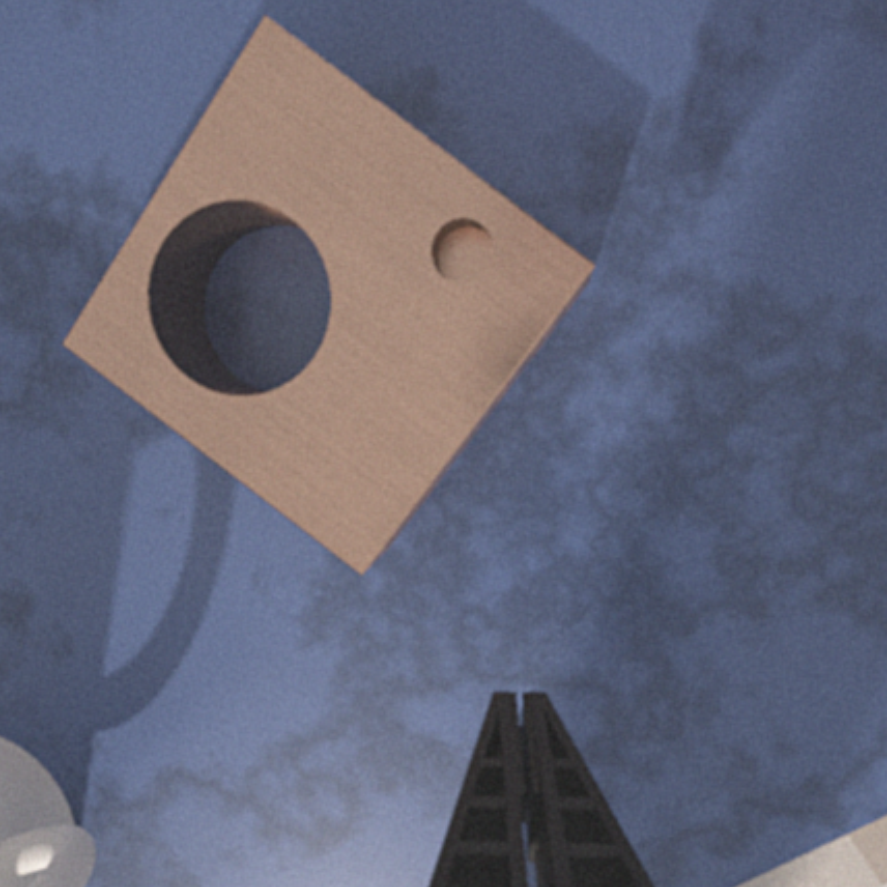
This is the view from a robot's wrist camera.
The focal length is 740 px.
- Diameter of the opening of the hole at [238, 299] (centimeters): 4.3
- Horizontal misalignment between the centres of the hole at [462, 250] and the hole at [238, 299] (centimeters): 5.2
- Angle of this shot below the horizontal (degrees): 80
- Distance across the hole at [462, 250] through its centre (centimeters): 1.4
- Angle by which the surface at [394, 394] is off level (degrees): 0
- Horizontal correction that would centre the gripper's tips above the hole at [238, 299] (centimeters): 9.9
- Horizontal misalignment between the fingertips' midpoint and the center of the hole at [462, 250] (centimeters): 8.5
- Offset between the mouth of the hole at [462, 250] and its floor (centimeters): 1.0
